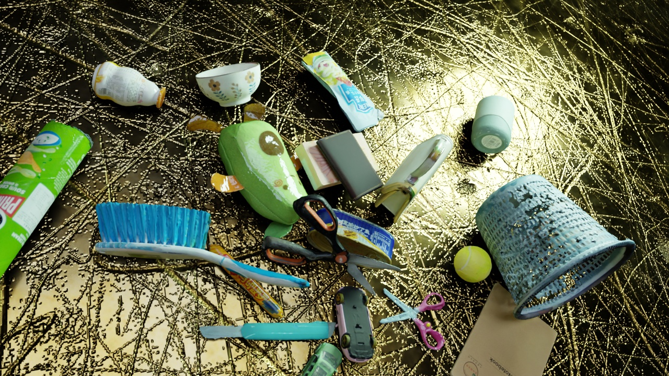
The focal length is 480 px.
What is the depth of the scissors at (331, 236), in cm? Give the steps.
Edges: (312, 194), (394, 270)
Real size across the view ≈ 17.5 cm
Apparent size = sqrt((394 - 312)^2 + (270 - 194)^2) = 112 px
Distance = focal length * real size / apparent size = 480 * 17.5 / 112 = 75.0 cm
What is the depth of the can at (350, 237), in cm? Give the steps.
Edges: (309, 231), (393, 247)
Real size across the view ≈ 14.4 cm
Apparent size = sqrt((393 - 309)^2 + (247 - 231)^2) = 86 px
Distance = focal length * real size / apparent size = 480 * 14.4 / 86 = 80.4 cm
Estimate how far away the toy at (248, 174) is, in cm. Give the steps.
Edges: (201, 115), (281, 237)
Real size across the view ≈ 24.2 cm
Apparent size = sqrt((281 - 201)^2 + (237 - 115)^2) = 146 px
Distance = focal length * real size / apparent size = 480 * 24.2 / 146 = 79.6 cm
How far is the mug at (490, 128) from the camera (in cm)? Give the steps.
Edges: (492, 95), (492, 153)
Real size across the view ≈ 12.7 cm
Apparent size = 153 - 95 = 58 px
Distance = focal length * real size / apparent size = 480 * 12.7 / 58 = 105.1 cm
